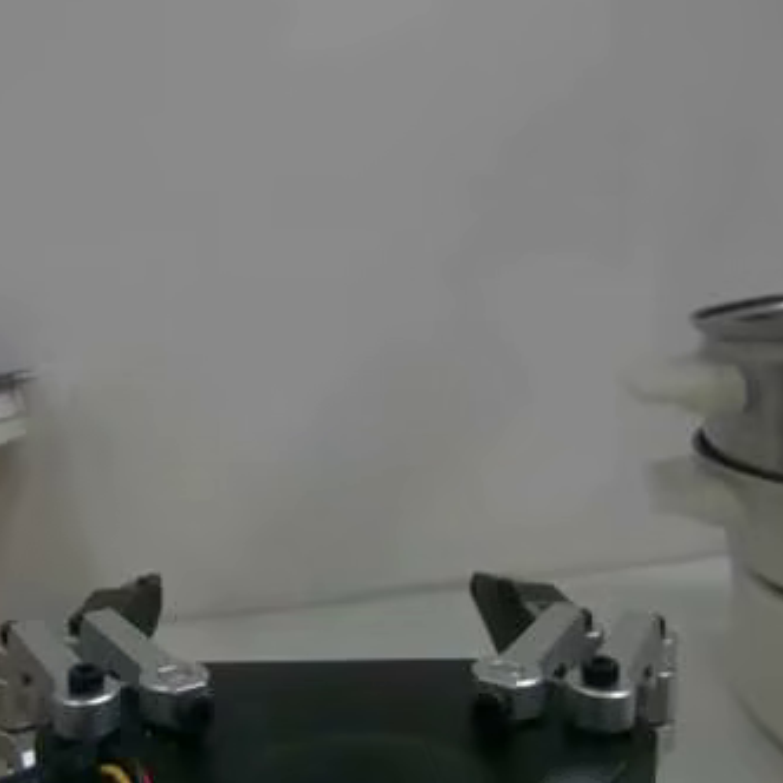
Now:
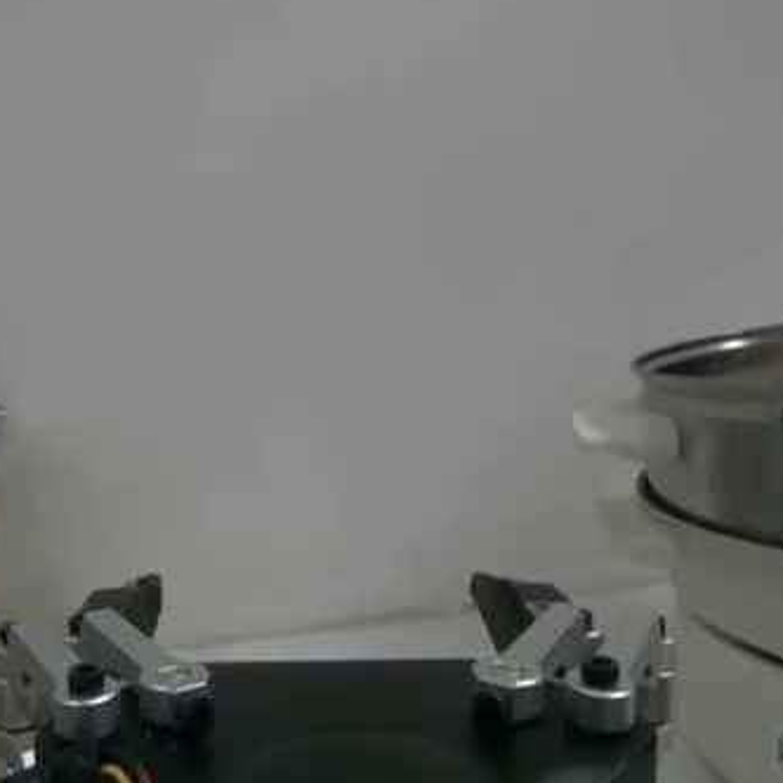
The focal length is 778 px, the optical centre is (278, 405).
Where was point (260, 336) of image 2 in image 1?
[292, 300]
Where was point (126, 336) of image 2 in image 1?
[155, 299]
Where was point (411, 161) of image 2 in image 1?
[450, 121]
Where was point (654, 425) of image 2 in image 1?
[718, 375]
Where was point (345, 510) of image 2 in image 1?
[377, 479]
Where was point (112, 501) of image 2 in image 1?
[139, 467]
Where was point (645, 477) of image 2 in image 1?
[701, 435]
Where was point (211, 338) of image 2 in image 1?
[242, 302]
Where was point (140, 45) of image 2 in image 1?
[173, 1]
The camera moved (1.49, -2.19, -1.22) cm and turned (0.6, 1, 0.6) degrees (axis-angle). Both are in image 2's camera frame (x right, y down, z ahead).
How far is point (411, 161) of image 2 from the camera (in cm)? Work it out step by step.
Match in image 1: (450, 121)
Lens distortion: small
Corrected for the turn = (450, 121) rotated by (-0.6, -1, -0.6) degrees = (432, 130)
Parallax in y = 130 − 161 = -31 px
Pixels from centre = 130 − 405 = -275 px
Depth = (focal length × move down − pixels from centre × move ahead) / parallax = (778 × (-2.19) − (-275) × (-1.22)) / (-31) = (-1703.82 − 335.5) / (-31) = -2039.32 / (-31) = 65.8 cm
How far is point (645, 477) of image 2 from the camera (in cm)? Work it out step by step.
Match in image 1: (701, 435)
Lens distortion: small
Corrected for the turn = (701, 435) rotated by (-0.6, -1, -0.6) degrees = (684, 439)
Parallax in x = 684 − 645 = 39 px
Pixels from centre = 684 − 278 = 406 px
Depth = (focal length × move right − pixels from centre × move ahead) / parallax = (778 × 1.49 − 406 × (-1.22)) / 39 = (1159.22 − (-495.32)) / 39 = 1654.54 / 39 = 42.4 cm
